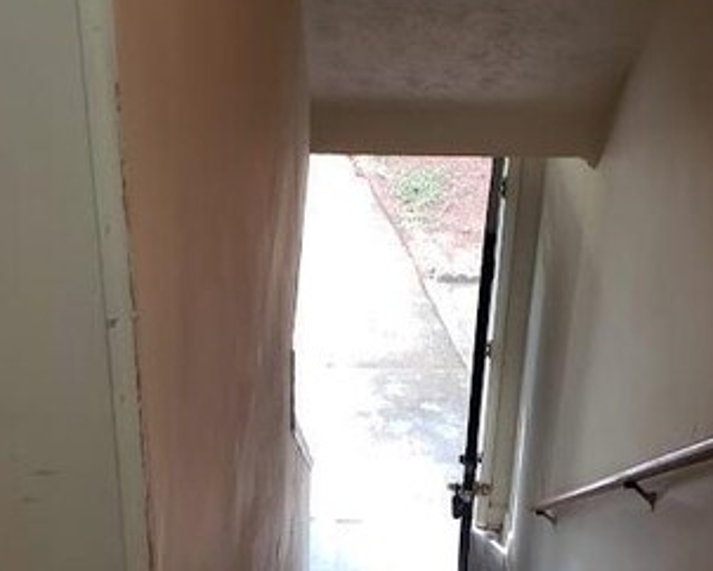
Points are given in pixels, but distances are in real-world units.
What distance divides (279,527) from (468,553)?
9.73 feet

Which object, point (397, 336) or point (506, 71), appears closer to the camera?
point (506, 71)

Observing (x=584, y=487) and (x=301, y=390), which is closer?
(x=584, y=487)

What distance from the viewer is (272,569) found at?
145 inches

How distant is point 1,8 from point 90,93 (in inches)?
3.3

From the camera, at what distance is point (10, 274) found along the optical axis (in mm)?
987

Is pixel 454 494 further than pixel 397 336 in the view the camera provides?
No

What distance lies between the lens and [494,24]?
385cm

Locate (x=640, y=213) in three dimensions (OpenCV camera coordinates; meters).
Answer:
(0.81, -0.20, 3.84)

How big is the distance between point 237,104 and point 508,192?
171 inches

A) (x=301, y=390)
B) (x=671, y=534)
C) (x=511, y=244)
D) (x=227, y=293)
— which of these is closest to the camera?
(x=227, y=293)

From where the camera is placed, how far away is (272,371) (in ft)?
10.9

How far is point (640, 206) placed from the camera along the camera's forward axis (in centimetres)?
384

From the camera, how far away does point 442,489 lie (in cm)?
719

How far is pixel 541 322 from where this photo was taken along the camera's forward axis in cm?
595

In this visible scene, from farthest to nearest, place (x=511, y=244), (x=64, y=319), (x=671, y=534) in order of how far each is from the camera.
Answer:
(x=511, y=244), (x=671, y=534), (x=64, y=319)

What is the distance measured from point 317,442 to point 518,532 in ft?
4.35

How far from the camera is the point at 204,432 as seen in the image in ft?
5.42

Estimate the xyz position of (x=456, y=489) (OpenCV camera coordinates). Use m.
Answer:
(0.52, 1.07, 6.84)

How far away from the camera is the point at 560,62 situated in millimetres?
4144

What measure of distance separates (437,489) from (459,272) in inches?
84.3

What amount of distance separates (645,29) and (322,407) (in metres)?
4.08

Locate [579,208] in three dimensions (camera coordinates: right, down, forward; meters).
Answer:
(0.82, -0.28, 4.91)
